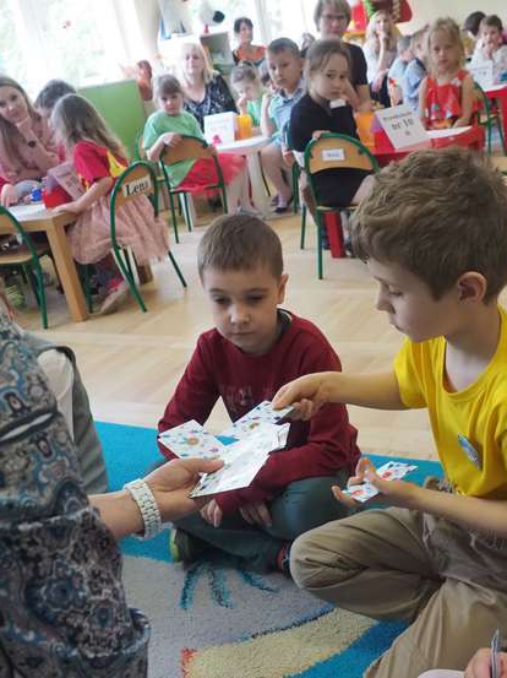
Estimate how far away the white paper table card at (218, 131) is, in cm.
635.2
